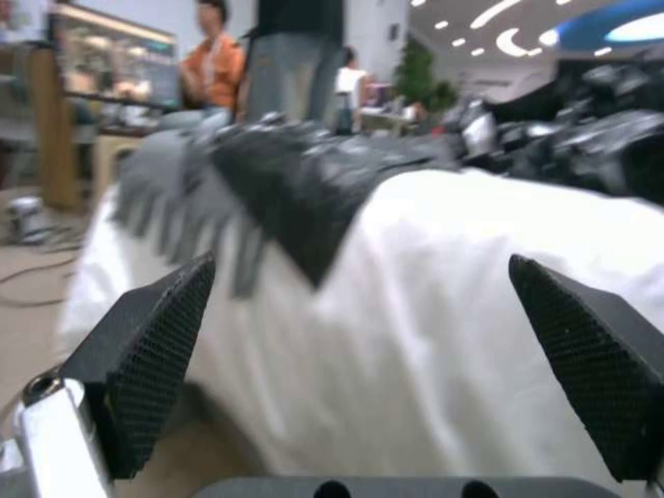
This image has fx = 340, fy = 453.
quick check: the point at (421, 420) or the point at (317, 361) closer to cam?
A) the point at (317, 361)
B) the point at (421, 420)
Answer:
B)
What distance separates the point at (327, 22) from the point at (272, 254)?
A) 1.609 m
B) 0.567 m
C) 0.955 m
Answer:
C)
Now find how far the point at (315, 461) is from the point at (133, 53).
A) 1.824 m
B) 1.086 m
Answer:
A)
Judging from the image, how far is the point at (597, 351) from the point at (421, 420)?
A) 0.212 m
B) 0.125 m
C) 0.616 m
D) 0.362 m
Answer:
A)
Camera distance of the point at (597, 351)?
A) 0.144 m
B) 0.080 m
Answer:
B)
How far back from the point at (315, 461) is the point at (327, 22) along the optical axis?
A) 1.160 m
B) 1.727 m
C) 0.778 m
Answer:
C)
